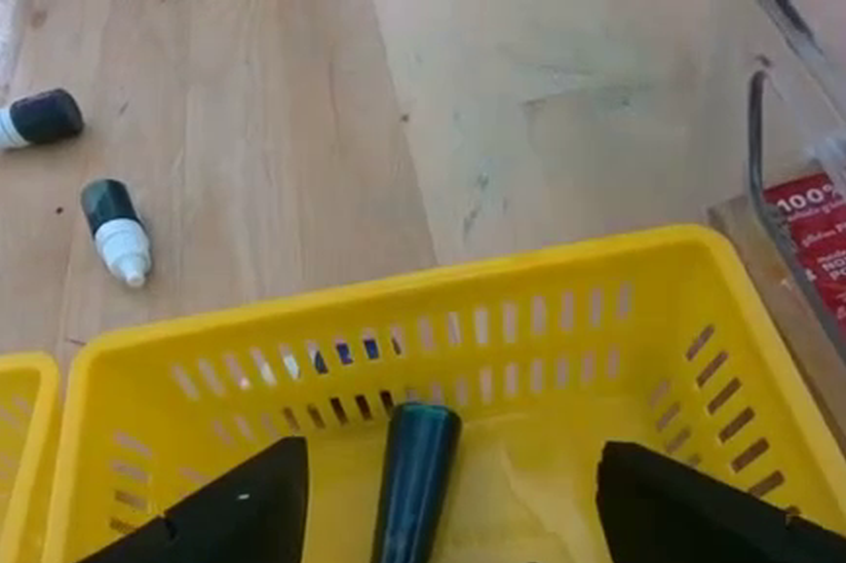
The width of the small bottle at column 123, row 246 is 17mm.
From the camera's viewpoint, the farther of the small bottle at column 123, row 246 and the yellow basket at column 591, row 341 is the small bottle.
